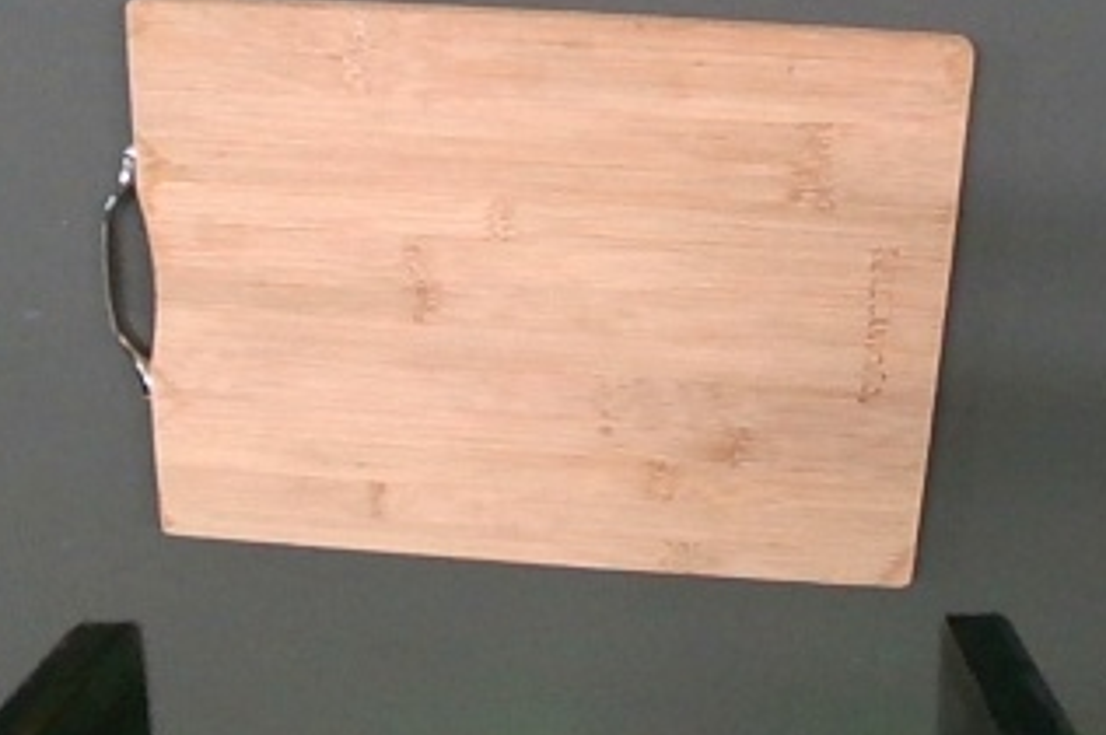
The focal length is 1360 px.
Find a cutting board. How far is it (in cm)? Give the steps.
Pixel: (547, 288)
Opposite edges: (150, 265), (947, 313)
Size in the image = sqrt((947 - 150)^2 + (313 - 265)^2) = 798 px
Real size ≈ 32.9 cm
Distance = focal length * real size / size in the image = 1360 * 32.9 / 798 = 56.1 cm
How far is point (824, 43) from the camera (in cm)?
52.3
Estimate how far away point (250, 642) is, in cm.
62.5
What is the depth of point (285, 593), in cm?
61.7
